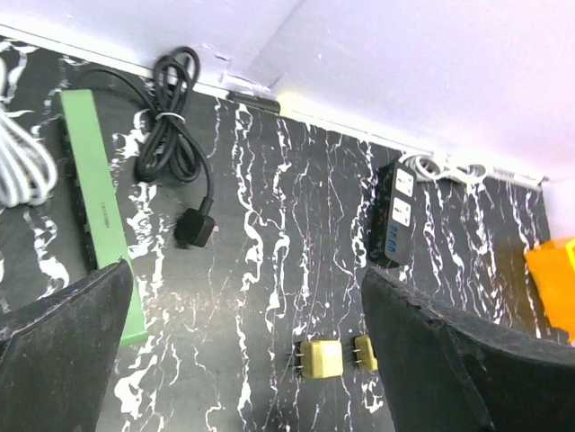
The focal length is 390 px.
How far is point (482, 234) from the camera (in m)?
0.697
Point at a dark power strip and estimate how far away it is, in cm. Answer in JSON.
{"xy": [392, 211], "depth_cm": 55.7}
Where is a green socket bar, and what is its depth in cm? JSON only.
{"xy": [95, 206], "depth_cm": 35.3}
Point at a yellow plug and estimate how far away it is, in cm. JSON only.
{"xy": [321, 355], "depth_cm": 45.0}
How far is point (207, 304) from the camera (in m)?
0.429
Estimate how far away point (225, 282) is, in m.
0.445
